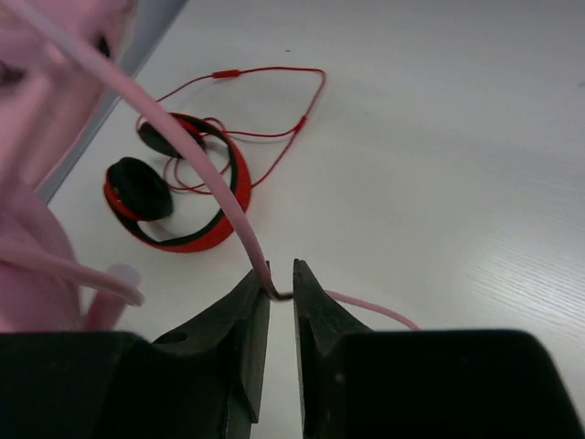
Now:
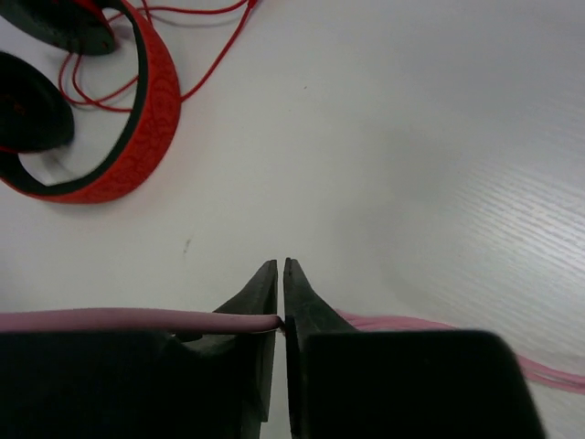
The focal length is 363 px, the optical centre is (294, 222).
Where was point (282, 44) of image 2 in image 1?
[316, 155]
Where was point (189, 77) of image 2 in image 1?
[256, 173]
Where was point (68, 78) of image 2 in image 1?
[170, 172]
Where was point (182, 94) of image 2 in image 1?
[252, 183]
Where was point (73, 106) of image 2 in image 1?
[172, 190]
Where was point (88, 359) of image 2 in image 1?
on the gripper
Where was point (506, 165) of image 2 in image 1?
[446, 222]
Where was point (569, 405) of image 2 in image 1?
hidden
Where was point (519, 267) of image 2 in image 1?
[457, 275]
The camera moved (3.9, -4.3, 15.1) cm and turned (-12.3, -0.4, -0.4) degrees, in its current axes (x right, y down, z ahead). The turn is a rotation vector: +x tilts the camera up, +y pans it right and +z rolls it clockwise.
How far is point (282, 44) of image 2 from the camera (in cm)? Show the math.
In image 1: (316, 155)
Lens distortion: small
With the camera's turn undone = (316, 155) rotated by (12.3, 0.4, 0.4) degrees = (321, 70)
Disparity in x = 321 - 282 = 39 px
Pixels from centre = 321 - 294 = 27 px
Depth = (focal length * move right - pixels from centre * move ahead) / disparity = (363 * 3.9 - 27 * 15.1) / 39 = (1415.7 - 407.7) / 39 = 1008 / 39 = 25.8 cm
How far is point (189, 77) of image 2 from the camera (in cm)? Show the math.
In image 1: (256, 173)
Lens distortion: small
With the camera's turn undone = (256, 173) rotated by (12.3, 0.4, 0.4) degrees = (257, 90)
Disparity in x = 257 - 189 = 68 px
Pixels from centre = 257 - 294 = -37 px
Depth = (focal length * move right - pixels from centre * move ahead) / disparity = (363 * 3.9 - (-37) * 15.1) / 68 = (1415.7 - (-558.7)) / 68 = 1974.4 / 68 = 29.0 cm
